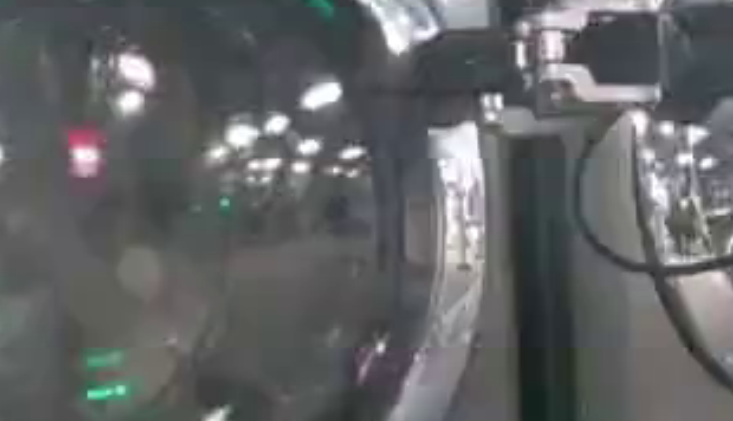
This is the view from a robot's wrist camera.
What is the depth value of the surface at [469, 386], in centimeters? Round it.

about 71 cm

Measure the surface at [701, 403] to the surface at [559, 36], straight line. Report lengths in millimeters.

about 677 mm

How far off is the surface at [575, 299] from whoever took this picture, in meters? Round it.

about 0.76 m

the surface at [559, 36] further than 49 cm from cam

nope

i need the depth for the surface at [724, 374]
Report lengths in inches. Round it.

about 33 in

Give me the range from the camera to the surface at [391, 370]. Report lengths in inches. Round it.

about 23 in

